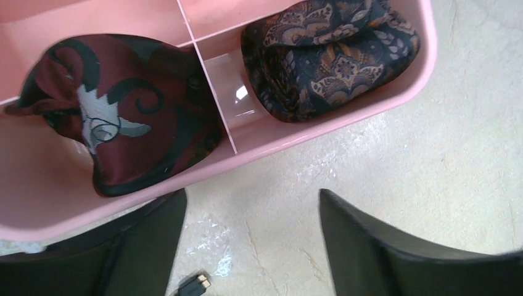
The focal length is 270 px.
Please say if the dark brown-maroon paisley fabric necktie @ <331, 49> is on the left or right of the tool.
right

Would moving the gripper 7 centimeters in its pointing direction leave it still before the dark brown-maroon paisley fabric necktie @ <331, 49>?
no

